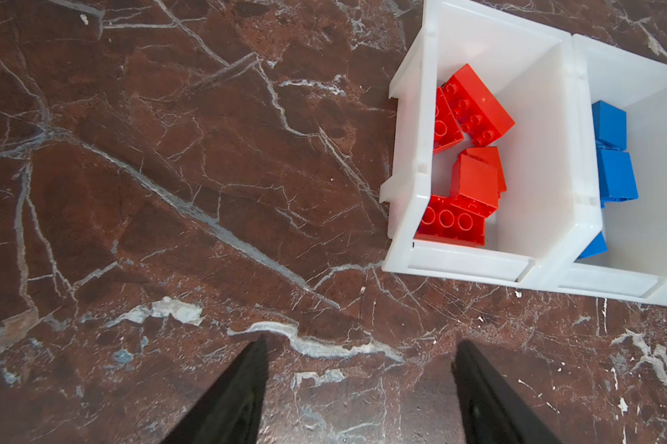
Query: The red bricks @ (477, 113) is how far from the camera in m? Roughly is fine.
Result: 0.25 m
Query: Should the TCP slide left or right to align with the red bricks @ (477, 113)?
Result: right
